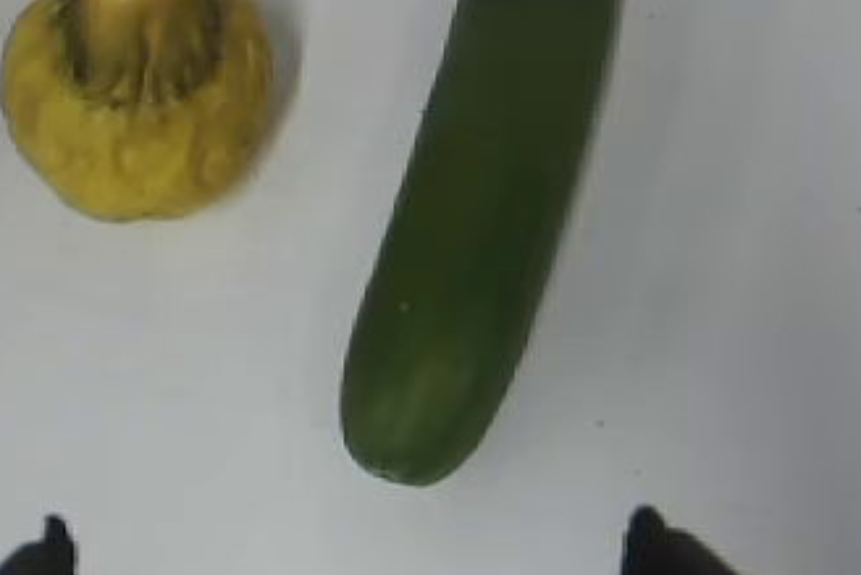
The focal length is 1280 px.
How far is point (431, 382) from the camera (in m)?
0.318
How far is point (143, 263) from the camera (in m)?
0.372
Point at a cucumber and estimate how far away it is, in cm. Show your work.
Position in the image: (465, 258)
Opposite edges: (414, 145), (570, 194)
Size in the image = √((570 - 414)² + (194 - 145)²) = 164 px
Physical size ≈ 4.3 cm
Distance = focal length · physical size / size in the image = 1280 · 4.3 / 164 = 33.6 cm
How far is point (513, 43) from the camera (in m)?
0.335
